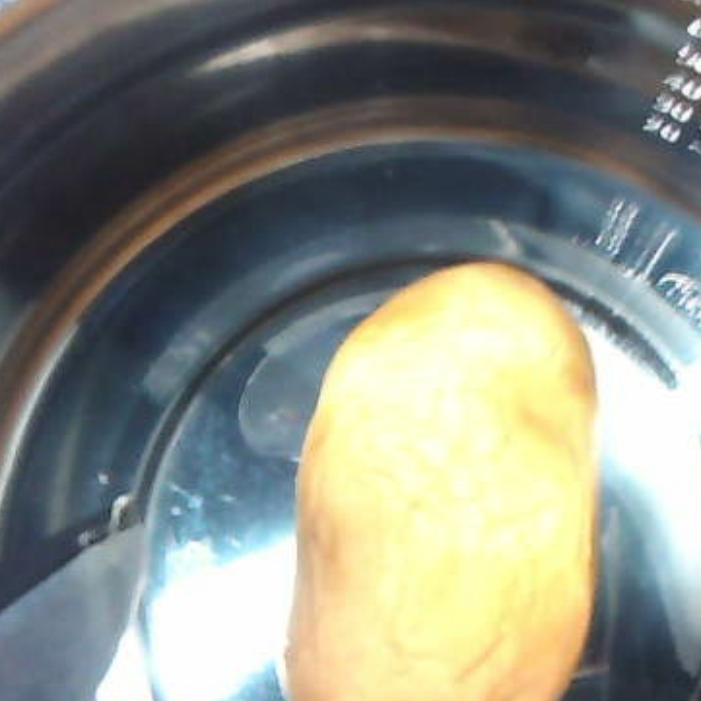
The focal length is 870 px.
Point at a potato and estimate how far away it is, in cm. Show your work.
Pixel: (449, 474)
Edge pixels: (299, 515), (595, 536)
Size in pixels = √((595 − 299)² + (536 − 515)²) = 297 px
Actual size ≈ 4.6 cm
Distance = focal length × actual size / size in pixels = 870 × 4.6 / 297 = 13.5 cm
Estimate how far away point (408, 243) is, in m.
0.20
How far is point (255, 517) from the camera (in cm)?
20.0
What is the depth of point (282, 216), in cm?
18.9
